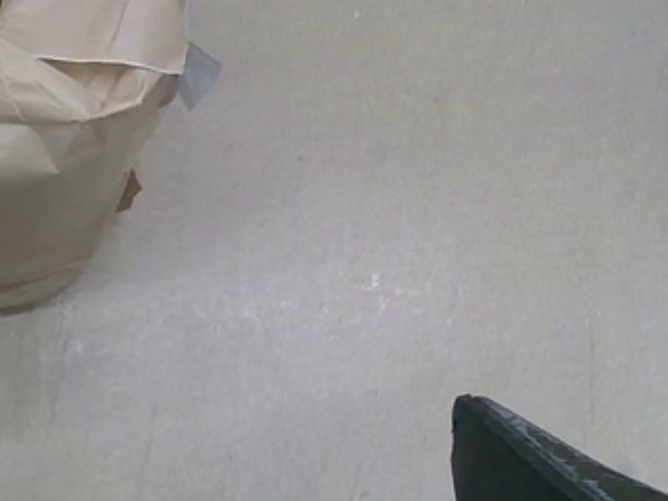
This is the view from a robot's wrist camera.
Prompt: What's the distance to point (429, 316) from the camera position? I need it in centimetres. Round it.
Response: About 33 cm.

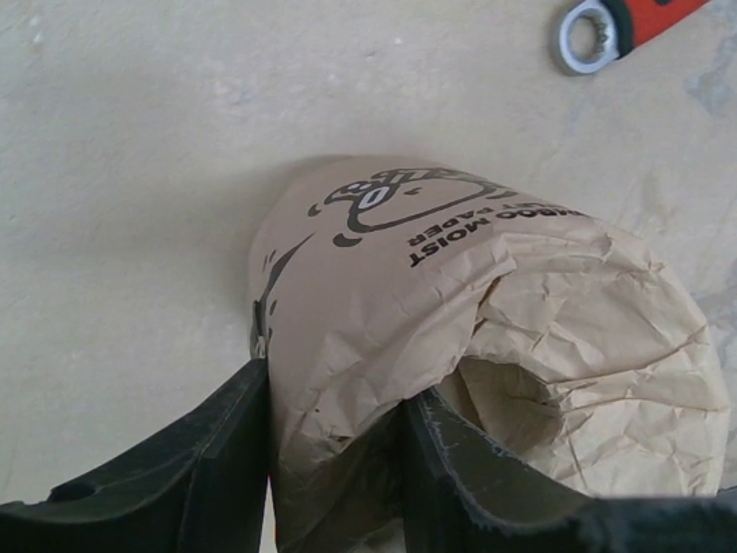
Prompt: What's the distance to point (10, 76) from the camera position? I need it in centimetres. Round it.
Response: About 20 cm.

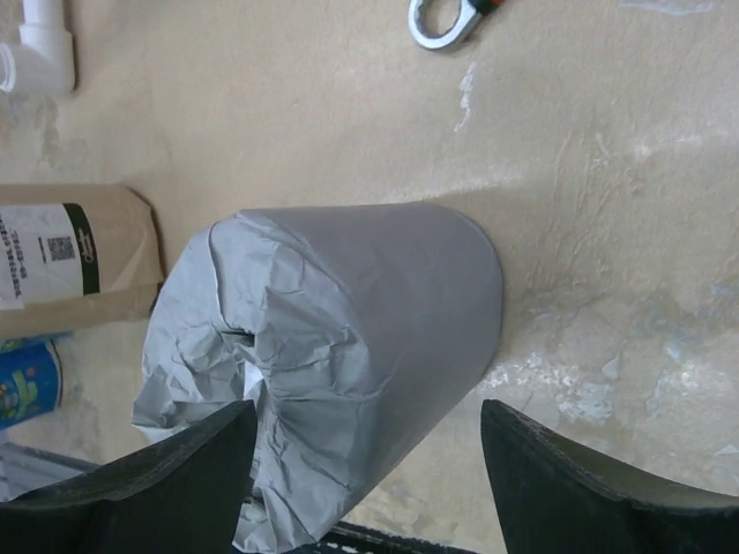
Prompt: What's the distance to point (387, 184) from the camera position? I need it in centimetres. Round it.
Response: About 26 cm.

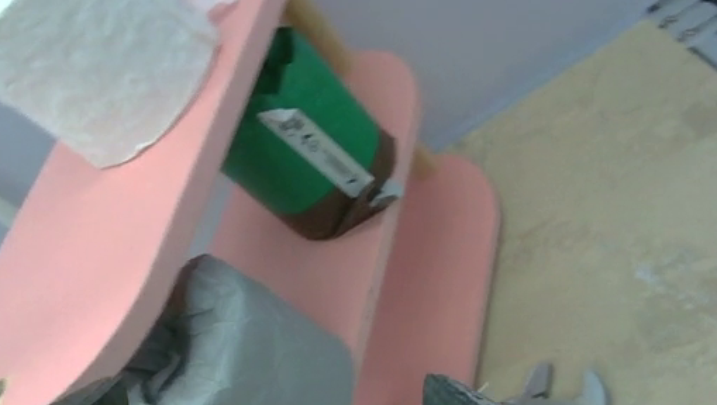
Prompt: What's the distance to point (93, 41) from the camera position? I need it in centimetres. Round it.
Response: About 28 cm.

